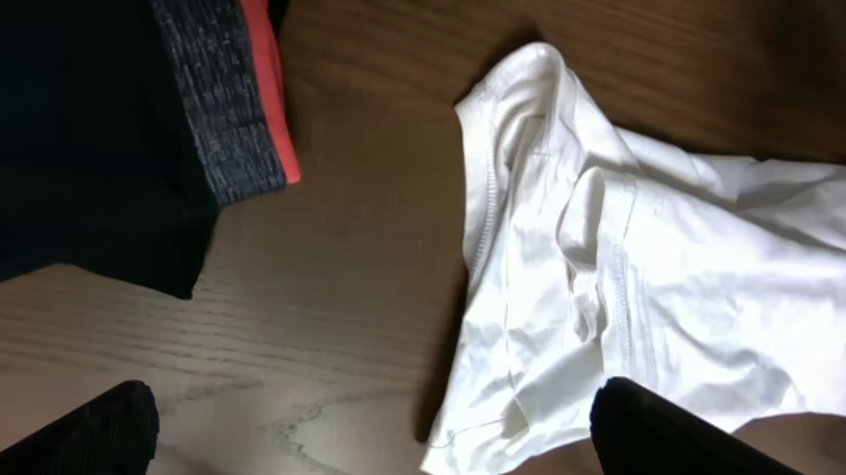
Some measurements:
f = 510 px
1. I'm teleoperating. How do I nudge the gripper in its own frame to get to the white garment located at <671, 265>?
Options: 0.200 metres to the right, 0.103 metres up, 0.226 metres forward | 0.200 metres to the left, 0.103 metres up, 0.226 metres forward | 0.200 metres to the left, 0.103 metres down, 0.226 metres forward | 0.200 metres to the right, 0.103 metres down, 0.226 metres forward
0.200 metres to the right, 0.103 metres down, 0.226 metres forward
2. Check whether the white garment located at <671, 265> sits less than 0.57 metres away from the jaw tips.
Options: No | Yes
Yes
